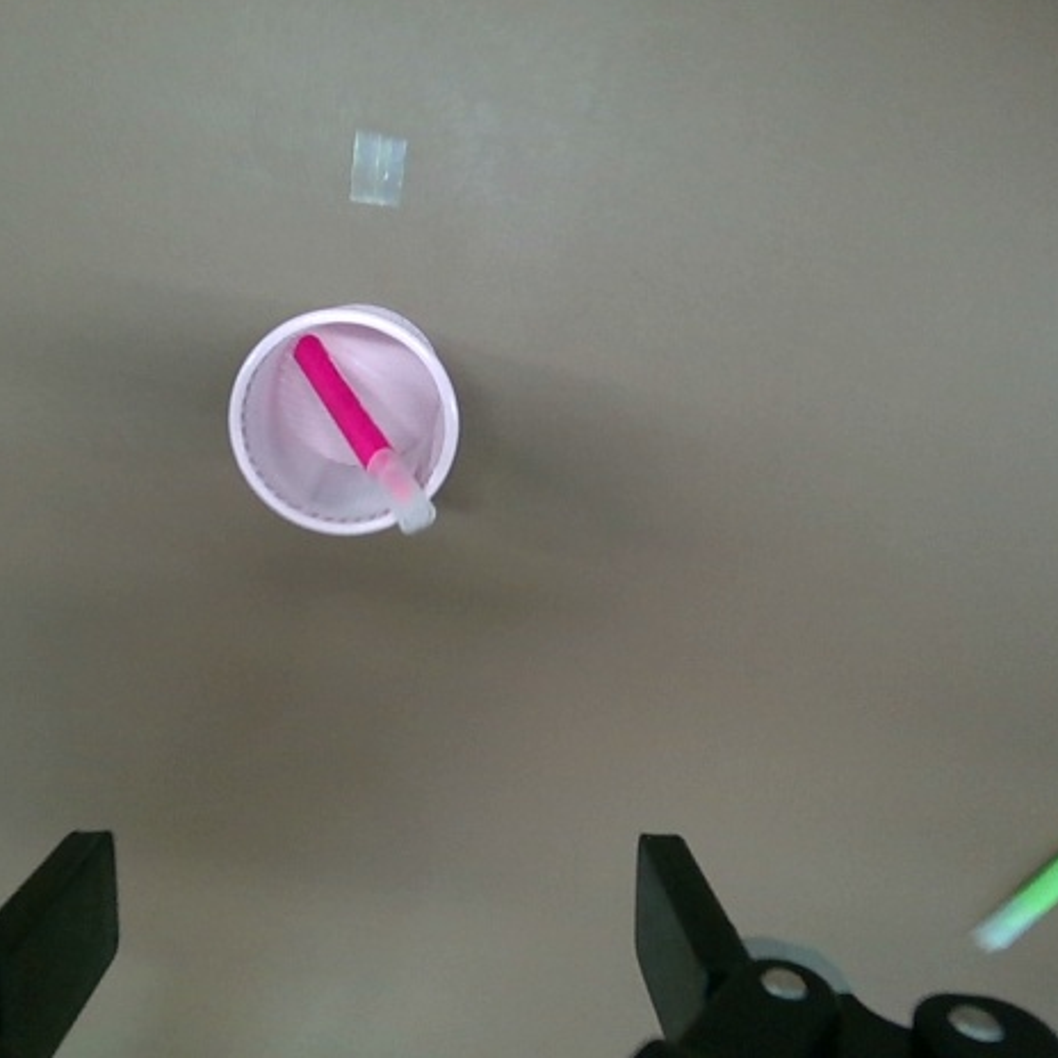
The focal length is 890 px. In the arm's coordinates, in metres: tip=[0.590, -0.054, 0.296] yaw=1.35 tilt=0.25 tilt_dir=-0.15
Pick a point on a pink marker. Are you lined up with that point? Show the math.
Pink marker: at (411, 505)
Where the gripper would land: (398, 516)
Offset right in the image ≈ 0.005 m
Offset up in the image ≈ 0.004 m
Image right, in the arm's axes = (cos(yaw), sin(yaw)) = (cos(1.35), sin(1.35)) = (0.219, 0.976)
Image up, in the arm's axes = (-sin(yaw), cos(yaw)) = (-0.976, 0.219)
Move = offset right × image right + offset up × image up = 0.005 × (0.219, 0.976) + 0.004 × (-0.976, 0.219) = (-0.003, 0.006) m
Target = tip + move = (0.590, -0.054) + (-0.003, 0.006) = (0.587, -0.048) m
Length of the move = √((-0.003)² + 0.006²) = 0.007 m
Lined up (within 0.02 m)? 0.007 < 0.02, so yes
